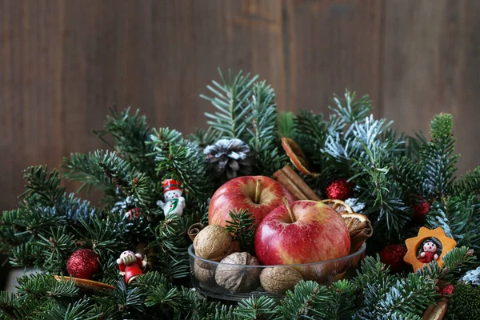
[request] I want the one farther from the camera, the frosted pine cone located at 230,158 or the walnut located at 238,273.
[reply] frosted pine cone
[request] Where along the depth axis is the cinnamon stick located at 295,184, counting from the camera, in centimetres? Digits only.
[reply] 71.4
[request] How long is the glass bowl located at 254,274 in actual size, in centimetres? Digits only.
[reply] 12.9
[request] Judging by the image, how wide do you think the green spruce sprig located at 242,228 is, in centimetres? Digits only.
[reply] 2.3
